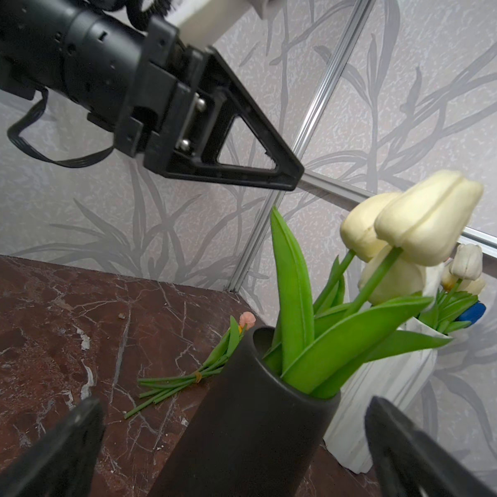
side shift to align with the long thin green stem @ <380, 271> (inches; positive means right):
3.4
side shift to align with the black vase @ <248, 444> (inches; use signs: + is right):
0.5
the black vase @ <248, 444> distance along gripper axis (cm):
3.9
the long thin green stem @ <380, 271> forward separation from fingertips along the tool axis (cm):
7.4
